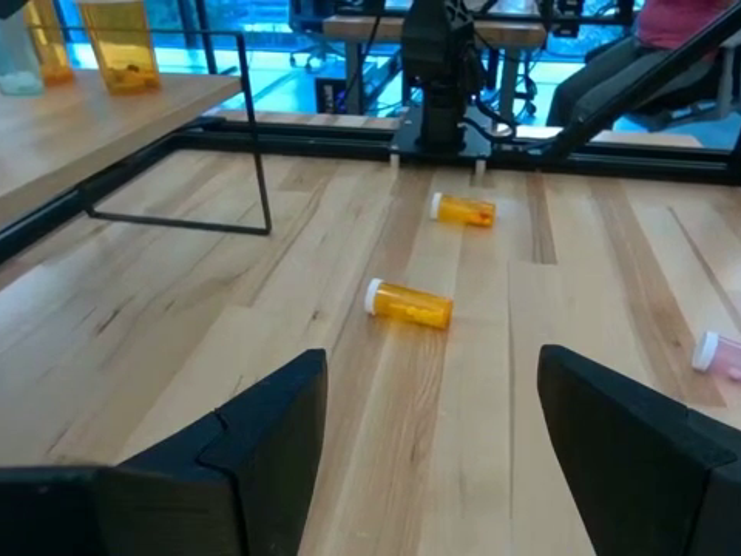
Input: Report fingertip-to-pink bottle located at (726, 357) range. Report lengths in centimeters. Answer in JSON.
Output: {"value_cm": 30.3}
